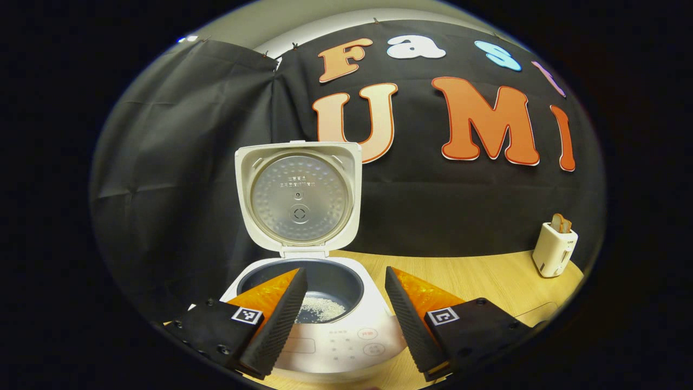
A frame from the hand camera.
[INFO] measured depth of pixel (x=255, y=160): 28.0 cm.
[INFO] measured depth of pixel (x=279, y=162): 29.0 cm.
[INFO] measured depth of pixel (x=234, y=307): 6.2 cm.
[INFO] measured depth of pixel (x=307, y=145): 28.3 cm.
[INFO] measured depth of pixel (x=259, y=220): 31.7 cm.
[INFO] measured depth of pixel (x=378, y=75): 45.8 cm.
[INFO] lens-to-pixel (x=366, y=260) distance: 58.6 cm.
